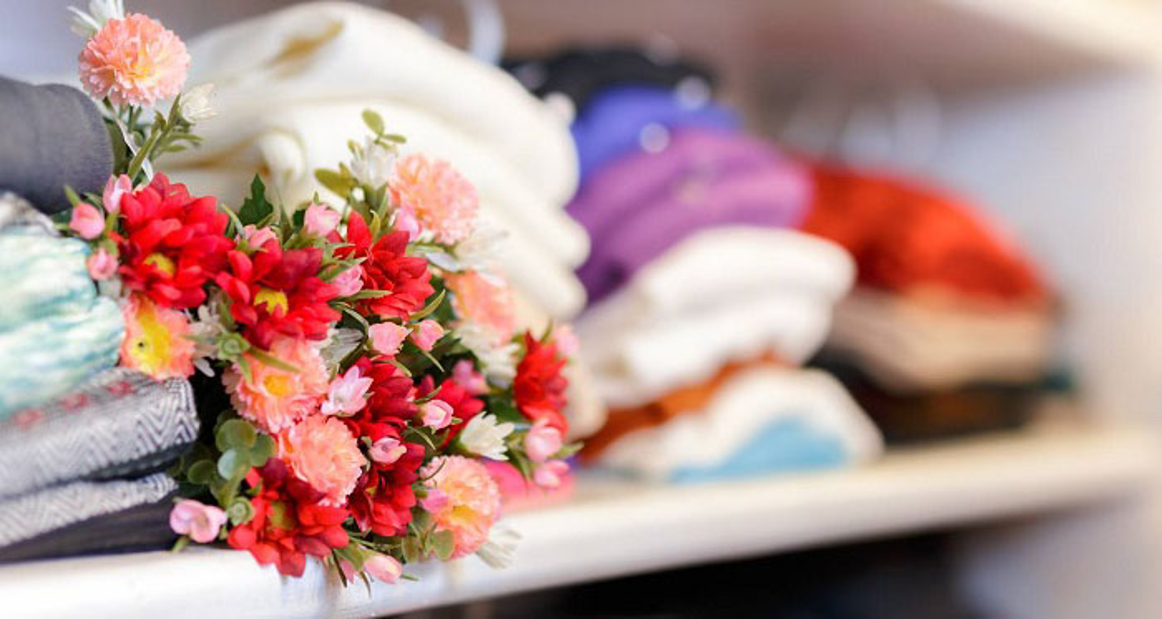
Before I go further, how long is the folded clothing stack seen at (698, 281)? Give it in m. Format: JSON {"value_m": 0.37}
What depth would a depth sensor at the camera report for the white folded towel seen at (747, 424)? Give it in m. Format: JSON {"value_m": 1.62}
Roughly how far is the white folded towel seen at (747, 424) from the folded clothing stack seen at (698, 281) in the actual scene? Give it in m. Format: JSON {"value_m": 0.13}
